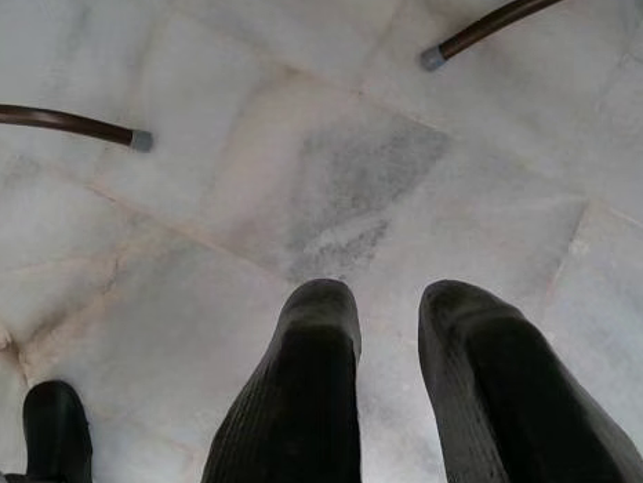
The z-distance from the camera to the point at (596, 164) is 0.700 m.
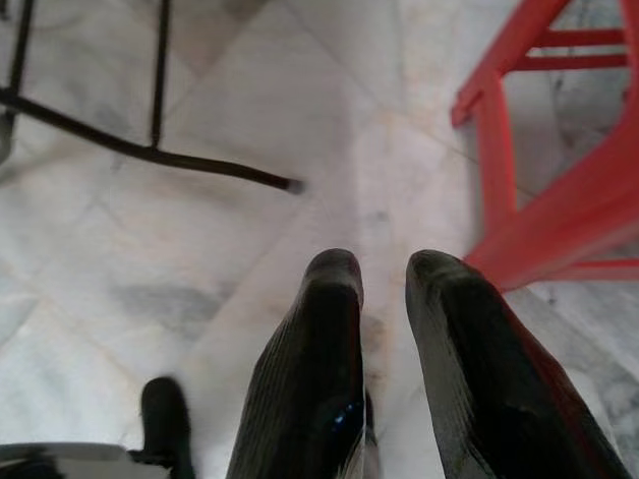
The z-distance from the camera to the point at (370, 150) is 0.745 m.
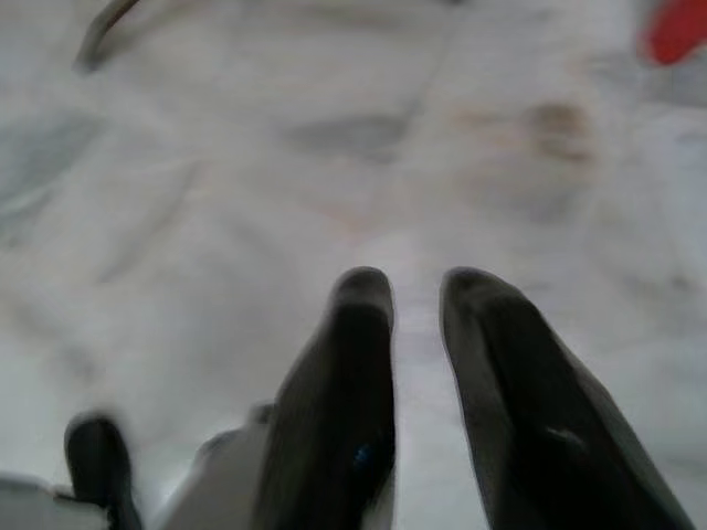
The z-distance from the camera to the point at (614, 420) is 0.061 m.
